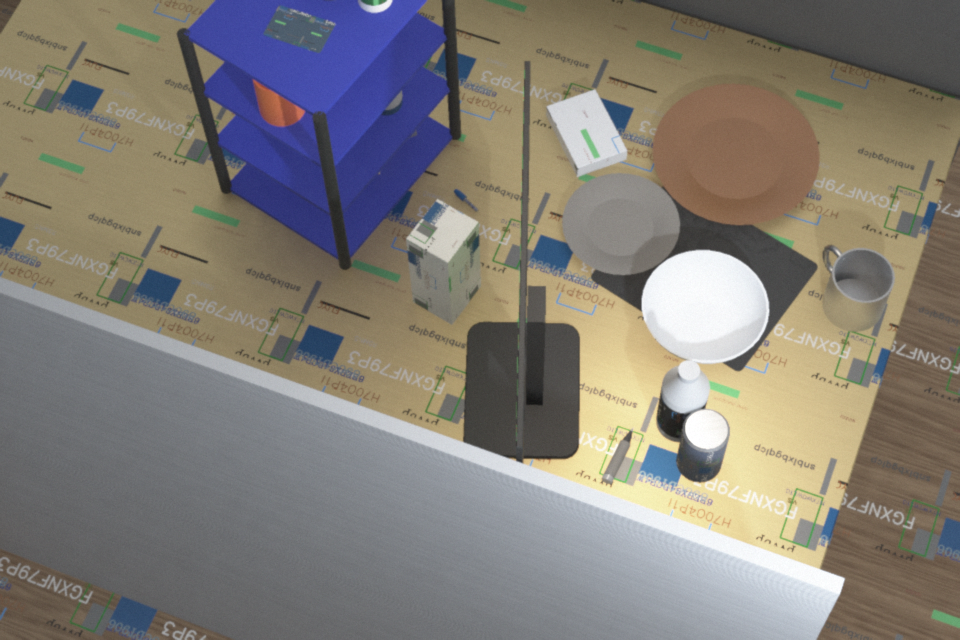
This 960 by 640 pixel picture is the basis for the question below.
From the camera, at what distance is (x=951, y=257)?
378.8cm

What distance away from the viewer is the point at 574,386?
8.614 ft

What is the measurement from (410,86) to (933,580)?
4.969ft

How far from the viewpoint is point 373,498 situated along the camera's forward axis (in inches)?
93.97

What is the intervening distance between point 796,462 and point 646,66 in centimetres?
72.3

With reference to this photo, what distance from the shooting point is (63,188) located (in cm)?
280.9

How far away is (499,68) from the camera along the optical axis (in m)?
2.899

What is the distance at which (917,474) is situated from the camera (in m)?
3.564

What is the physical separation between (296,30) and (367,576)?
84.3 centimetres

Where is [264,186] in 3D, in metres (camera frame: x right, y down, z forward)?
(-0.339, -0.210, 2.794)

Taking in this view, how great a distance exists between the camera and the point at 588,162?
2781 mm

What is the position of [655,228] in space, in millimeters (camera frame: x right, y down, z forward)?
(272, -142, 2749)

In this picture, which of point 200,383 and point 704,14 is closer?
point 200,383

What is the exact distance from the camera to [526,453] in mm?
2578

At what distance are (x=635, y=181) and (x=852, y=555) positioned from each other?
43.25 inches

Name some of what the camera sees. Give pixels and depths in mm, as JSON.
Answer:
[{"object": "bottle", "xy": [680, 398], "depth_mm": 2477}, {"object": "plate", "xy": [736, 154], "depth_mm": 2809}]

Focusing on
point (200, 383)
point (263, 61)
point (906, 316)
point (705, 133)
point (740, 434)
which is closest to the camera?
point (200, 383)

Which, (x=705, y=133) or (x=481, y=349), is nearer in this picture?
(x=481, y=349)
